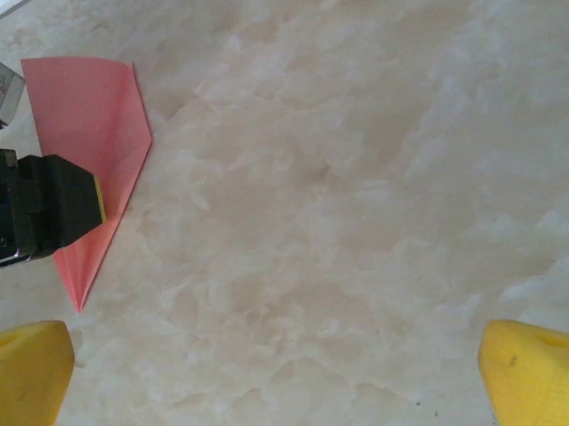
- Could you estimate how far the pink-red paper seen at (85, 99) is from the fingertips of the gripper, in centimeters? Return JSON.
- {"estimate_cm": 31.1}
